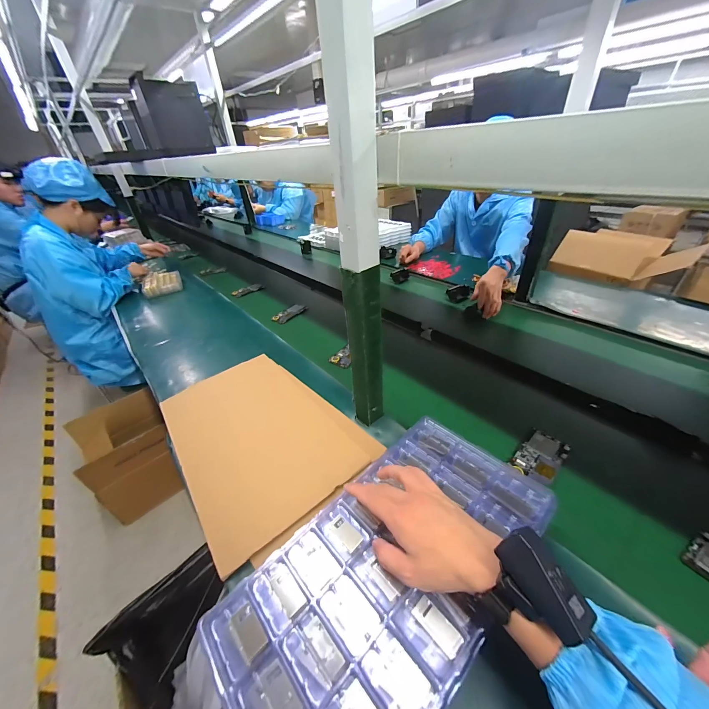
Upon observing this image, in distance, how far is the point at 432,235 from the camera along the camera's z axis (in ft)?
4.90

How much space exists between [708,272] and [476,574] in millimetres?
2725

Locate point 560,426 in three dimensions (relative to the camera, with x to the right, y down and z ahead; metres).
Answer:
(0.437, 0.153, 0.637)

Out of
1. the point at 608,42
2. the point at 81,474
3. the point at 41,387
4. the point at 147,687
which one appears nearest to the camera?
the point at 147,687

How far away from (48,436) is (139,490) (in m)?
0.91

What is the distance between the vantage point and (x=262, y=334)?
2.927ft

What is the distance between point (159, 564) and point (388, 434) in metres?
1.16

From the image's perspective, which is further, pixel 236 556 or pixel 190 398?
pixel 190 398

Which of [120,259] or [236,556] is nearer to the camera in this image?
[236,556]

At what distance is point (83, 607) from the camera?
974 mm

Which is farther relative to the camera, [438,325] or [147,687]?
[438,325]

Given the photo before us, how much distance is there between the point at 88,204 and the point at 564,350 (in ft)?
5.67

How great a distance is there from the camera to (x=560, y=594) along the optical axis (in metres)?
0.22

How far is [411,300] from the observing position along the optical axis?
109.5cm

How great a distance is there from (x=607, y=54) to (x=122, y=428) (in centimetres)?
189.0

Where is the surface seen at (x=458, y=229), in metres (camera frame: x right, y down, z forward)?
(0.510, -0.615, 1.478)

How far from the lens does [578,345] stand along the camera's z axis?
2.699 ft

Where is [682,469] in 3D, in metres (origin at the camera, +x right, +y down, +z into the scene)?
(0.554, 0.194, 0.508)

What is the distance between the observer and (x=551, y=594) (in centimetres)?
22.0

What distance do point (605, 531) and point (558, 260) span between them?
3.888ft

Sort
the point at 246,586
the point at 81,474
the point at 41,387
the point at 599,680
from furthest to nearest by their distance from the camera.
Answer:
the point at 41,387, the point at 81,474, the point at 246,586, the point at 599,680

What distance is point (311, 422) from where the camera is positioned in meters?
0.60

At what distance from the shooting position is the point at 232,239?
2.38m
